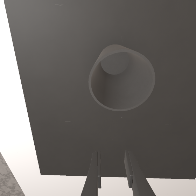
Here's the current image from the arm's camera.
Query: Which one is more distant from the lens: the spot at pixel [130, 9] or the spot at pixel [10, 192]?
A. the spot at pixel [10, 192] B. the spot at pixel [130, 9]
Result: A
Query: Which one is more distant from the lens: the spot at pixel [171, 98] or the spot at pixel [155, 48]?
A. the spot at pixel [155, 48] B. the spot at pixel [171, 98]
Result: B
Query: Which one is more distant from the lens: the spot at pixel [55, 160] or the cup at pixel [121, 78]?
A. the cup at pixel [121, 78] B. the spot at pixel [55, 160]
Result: B
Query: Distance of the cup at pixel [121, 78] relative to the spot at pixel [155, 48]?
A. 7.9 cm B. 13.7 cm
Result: A
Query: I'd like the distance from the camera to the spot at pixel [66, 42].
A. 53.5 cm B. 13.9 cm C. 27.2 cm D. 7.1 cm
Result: C
